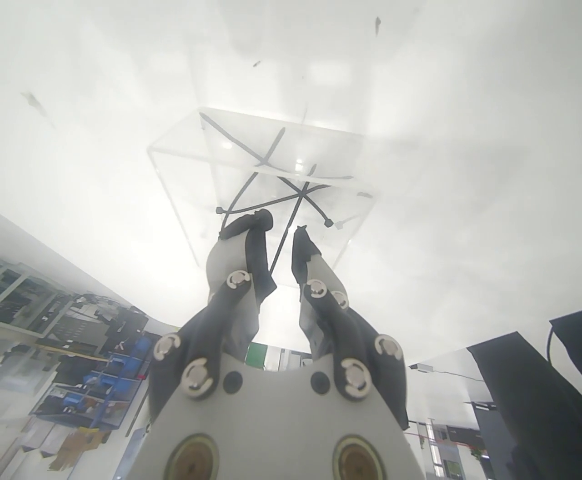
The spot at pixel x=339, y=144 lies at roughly 10.9 cm from the camera.
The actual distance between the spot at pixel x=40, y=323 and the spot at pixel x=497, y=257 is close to 477.1 cm.
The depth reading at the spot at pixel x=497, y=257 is 14.8 cm.
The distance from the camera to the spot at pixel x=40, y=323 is 295.7 cm.
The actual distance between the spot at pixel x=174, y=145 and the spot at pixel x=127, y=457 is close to 663.0 cm.
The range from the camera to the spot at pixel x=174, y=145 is 12.7 cm.
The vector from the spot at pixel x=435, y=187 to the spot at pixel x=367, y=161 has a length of 4.3 cm.
